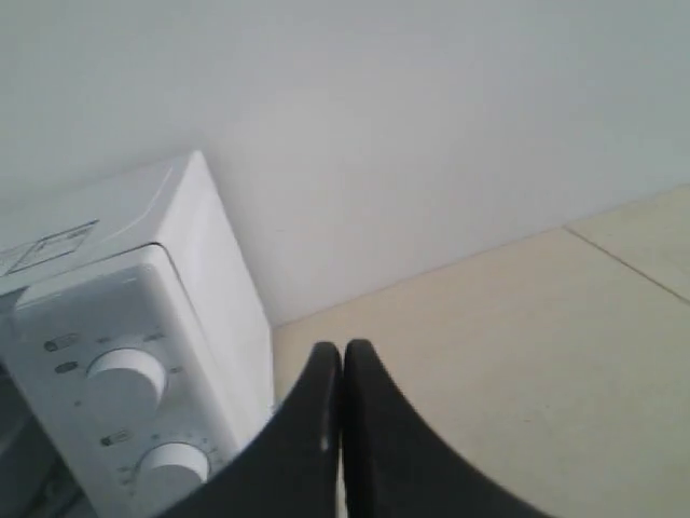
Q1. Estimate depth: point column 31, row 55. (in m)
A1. Looks like 0.534 m.

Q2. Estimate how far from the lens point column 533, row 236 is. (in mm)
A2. It's roughly 729 mm from the lens.

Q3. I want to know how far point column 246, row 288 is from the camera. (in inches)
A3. Estimated at 22.8 in.

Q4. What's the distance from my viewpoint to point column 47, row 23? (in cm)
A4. Approximately 52.4 cm.

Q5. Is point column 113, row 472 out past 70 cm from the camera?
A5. no

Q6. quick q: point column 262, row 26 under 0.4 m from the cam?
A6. no

